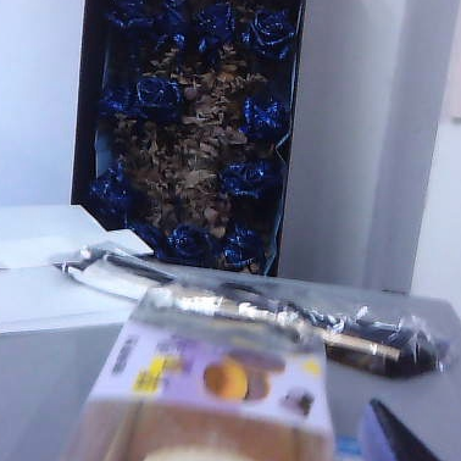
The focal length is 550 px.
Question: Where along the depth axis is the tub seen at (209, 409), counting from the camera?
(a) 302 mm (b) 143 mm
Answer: b

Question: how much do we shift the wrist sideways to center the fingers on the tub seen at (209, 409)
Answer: 10 mm to the right.

